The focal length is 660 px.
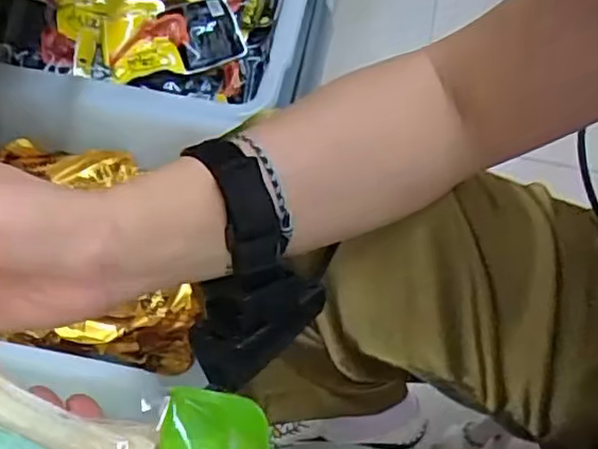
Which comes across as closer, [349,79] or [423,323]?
[349,79]

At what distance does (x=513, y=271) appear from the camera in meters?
0.427

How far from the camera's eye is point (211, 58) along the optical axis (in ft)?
2.362

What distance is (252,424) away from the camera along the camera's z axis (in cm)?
24.2

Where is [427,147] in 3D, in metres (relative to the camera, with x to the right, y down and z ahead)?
(0.067, -0.040, 0.365)

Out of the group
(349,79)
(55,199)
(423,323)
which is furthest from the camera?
(423,323)

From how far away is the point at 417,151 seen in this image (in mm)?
363

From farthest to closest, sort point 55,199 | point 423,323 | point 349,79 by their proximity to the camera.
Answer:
1. point 423,323
2. point 349,79
3. point 55,199

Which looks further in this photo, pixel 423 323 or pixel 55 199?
pixel 423 323

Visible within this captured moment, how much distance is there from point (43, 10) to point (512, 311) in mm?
583

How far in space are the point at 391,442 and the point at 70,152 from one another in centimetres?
46.2

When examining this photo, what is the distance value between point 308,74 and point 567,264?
1.507 feet

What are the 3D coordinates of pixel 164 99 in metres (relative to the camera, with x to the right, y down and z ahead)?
(-0.134, -0.121, 0.655)

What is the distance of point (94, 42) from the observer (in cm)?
71.8

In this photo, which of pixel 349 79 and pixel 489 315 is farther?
pixel 489 315

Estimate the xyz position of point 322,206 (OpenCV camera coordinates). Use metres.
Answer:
(0.011, -0.008, 0.340)

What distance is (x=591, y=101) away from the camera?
34.5 centimetres

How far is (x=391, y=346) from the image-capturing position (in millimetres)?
448

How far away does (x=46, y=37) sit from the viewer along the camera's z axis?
0.701m

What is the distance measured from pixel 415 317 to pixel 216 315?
16.9 cm

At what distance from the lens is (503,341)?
444 millimetres

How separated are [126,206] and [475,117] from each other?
0.193m

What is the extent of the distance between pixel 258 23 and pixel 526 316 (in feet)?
1.659
